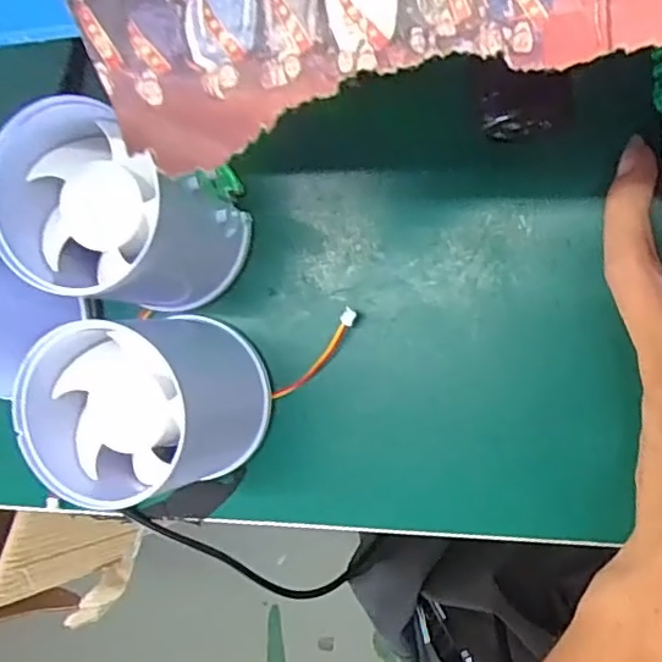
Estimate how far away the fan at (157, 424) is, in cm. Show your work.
Endpoints: (12, 413), (271, 413)
Real size ≈ 8.0 cm
Size in the image = 271 − 12 = 259 px
Focal length ≈ 700 px
Depth = focal length × real size / size in the image = 700 × 8.0 / 259 = 21.6 cm
